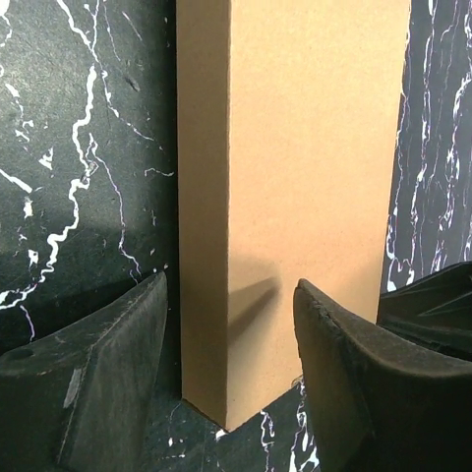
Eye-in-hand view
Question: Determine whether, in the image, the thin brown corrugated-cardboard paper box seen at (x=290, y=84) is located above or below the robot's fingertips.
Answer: above

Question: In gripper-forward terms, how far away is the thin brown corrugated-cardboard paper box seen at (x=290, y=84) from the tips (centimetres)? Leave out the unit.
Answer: 5.2

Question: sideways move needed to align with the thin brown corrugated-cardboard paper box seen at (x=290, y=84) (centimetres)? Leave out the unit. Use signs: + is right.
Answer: 2.3

